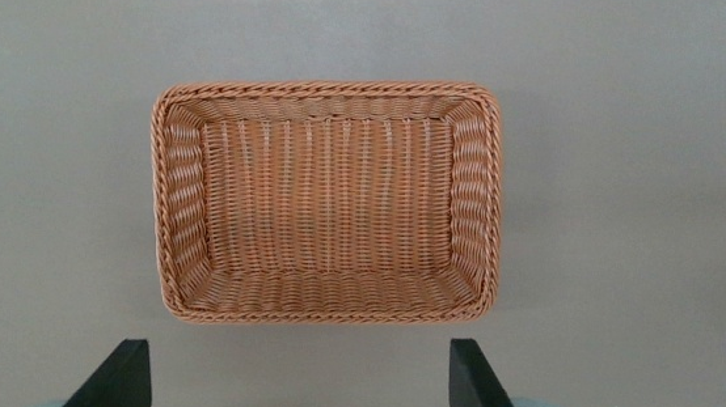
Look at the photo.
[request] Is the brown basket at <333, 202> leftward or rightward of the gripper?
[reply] My answer: right.
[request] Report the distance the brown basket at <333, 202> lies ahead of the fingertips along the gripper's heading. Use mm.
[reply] About 397 millimetres.
